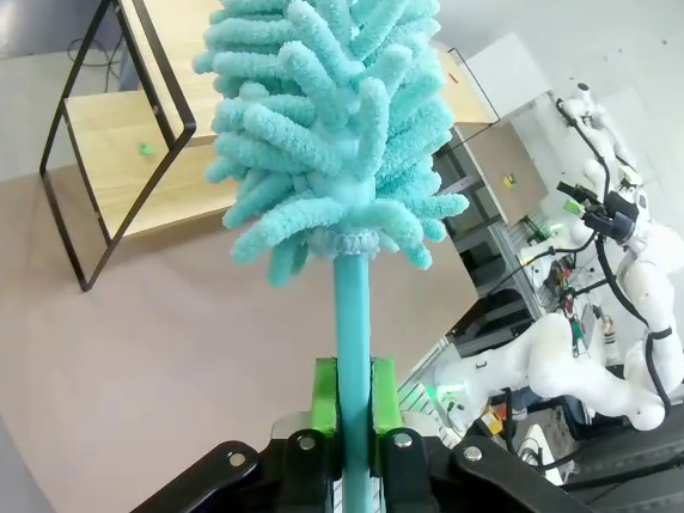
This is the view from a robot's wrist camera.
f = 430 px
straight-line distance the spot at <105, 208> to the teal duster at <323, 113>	41.5 centimetres
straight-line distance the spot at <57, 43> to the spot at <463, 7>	272.4 centimetres
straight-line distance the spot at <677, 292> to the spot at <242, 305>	374.0 centimetres
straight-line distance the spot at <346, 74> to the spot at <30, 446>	54.4 centimetres
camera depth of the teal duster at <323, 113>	9.9 centimetres
